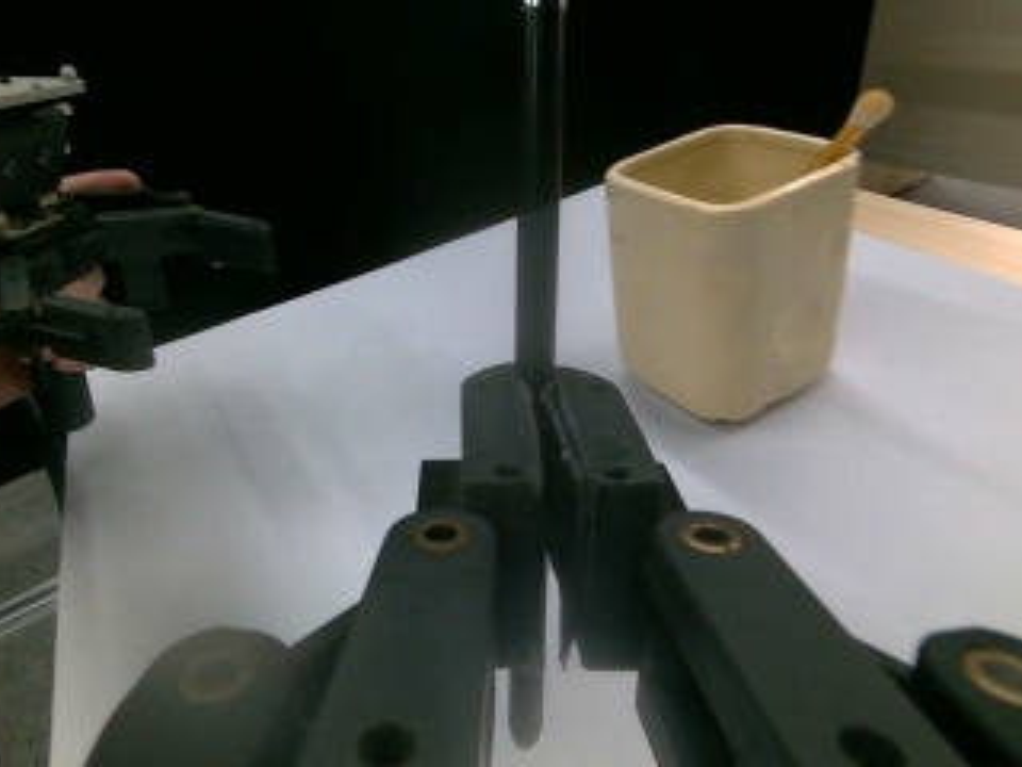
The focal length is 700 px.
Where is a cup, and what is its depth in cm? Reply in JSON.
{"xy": [729, 222], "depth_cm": 26.0}
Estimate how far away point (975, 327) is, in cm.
34.5
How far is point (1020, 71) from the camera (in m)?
1.234
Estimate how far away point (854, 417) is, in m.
0.311
